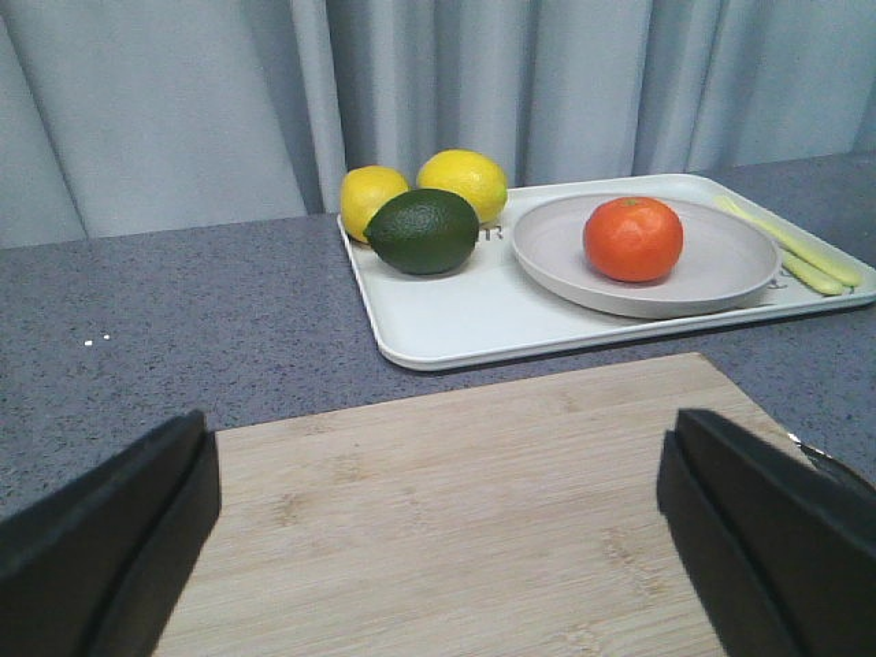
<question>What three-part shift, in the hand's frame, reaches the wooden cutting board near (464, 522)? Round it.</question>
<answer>0.01 metres right / 0.12 metres down / 0.14 metres forward</answer>
